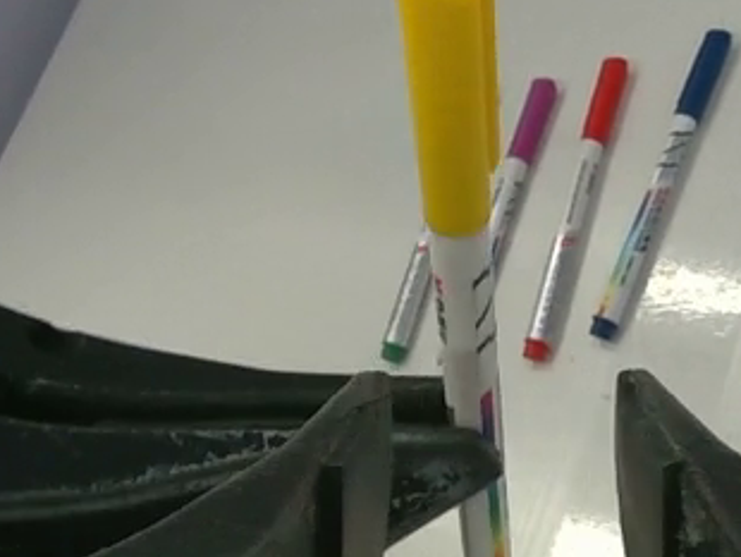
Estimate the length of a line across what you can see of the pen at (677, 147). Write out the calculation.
Physical span ≈ 13.9 cm
Edge pixels: (604, 337), (722, 32)
Apparent span = √((722 − 604)² + (337 − 32)²) = 327 px
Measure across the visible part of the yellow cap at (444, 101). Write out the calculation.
Physical span ≈ 1.2 cm
Edge pixels: (413, 105), (496, 95)
Apparent span = √((496 − 413)² + (105 − 95)²) = 84 px
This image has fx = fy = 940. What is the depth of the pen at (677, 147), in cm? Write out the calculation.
Distance = focal length × physical span / apparent span = 940 × 13.9 / 327 = 40.0 cm
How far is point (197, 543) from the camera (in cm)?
8.1
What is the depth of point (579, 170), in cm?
40.9
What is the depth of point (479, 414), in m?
0.18
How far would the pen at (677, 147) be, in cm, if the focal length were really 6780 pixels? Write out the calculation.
Distance = focal length × physical span / apparent span = 6780 × 13.9 / 327 = 288.2 cm
